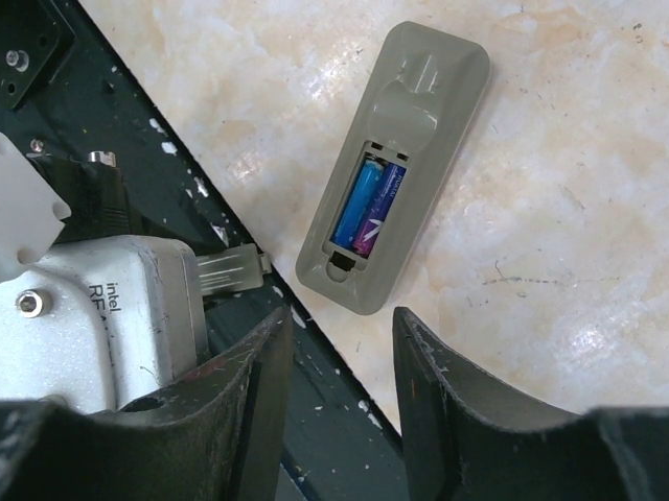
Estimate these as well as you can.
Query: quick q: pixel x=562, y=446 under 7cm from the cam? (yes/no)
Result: Yes
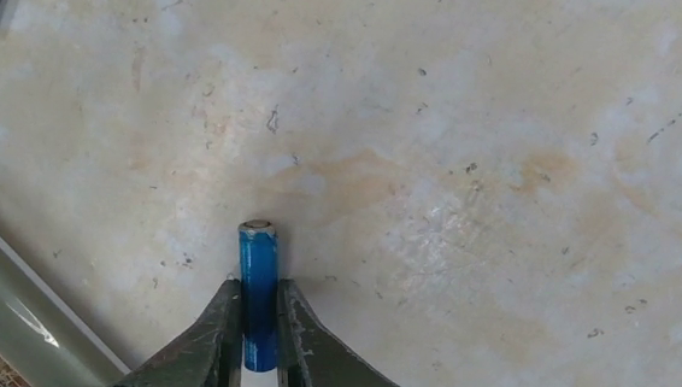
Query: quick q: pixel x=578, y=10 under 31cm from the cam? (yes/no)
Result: Yes
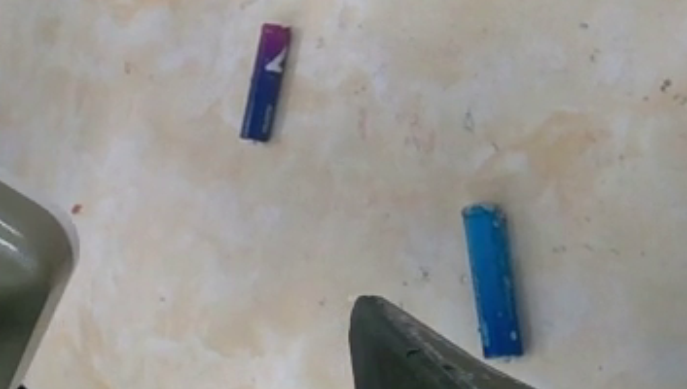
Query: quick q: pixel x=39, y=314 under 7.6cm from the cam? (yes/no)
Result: No
